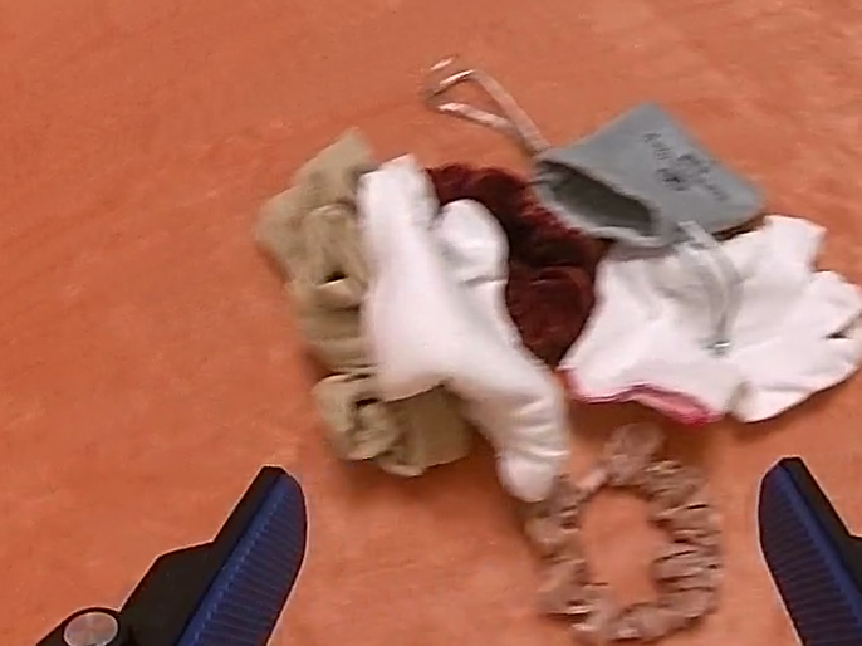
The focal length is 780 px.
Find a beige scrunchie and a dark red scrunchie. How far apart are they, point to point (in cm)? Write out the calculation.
Beige scrunchie: at (324, 317), depth: about 23.3 cm
Dark red scrunchie: at (544, 254), depth: about 28.6 cm
Offset in the image plane: about 7.2 cm
Depth offset = 28.6 - 23.3 = 5.3 cm
Distance = sqrt(offset in the image plane^2 + depth offset^2) = sqrt(7.2^2 + 5.3^2) = 8.9 cm
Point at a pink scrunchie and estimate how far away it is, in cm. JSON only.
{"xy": [632, 562], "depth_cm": 25.3}
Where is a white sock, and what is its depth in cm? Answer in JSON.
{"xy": [456, 329], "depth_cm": 20.8}
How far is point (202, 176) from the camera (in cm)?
28.8
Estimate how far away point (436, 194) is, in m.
0.282
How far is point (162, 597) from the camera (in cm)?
8.2
